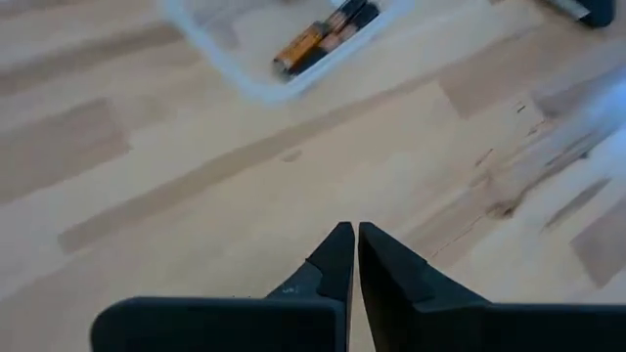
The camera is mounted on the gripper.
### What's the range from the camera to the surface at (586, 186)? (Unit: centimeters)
Roughly 27.9 centimeters.

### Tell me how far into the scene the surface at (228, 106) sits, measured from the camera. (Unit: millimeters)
Roughly 223 millimeters.

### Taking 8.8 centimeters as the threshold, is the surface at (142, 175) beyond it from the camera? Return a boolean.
True

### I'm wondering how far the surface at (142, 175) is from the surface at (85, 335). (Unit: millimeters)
Roughly 96 millimeters.

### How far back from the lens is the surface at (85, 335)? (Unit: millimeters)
Roughly 176 millimeters.

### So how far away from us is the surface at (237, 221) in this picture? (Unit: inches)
Roughly 8.2 inches.

